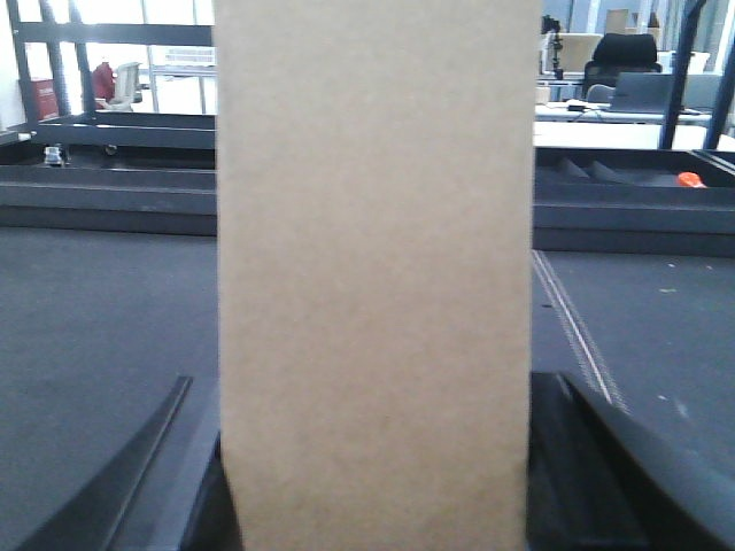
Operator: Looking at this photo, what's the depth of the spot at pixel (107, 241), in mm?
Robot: The camera is 998 millimeters from the spot at pixel (107, 241).
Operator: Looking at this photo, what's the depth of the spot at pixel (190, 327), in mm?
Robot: The camera is 726 millimeters from the spot at pixel (190, 327).
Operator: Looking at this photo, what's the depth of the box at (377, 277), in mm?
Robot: The camera is 90 millimeters from the box at (377, 277).
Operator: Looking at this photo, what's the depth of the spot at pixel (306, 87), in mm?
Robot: The camera is 88 millimeters from the spot at pixel (306, 87).
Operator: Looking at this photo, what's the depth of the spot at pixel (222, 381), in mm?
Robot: The camera is 93 millimeters from the spot at pixel (222, 381).
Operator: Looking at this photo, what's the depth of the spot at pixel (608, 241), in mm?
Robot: The camera is 1004 millimeters from the spot at pixel (608, 241).
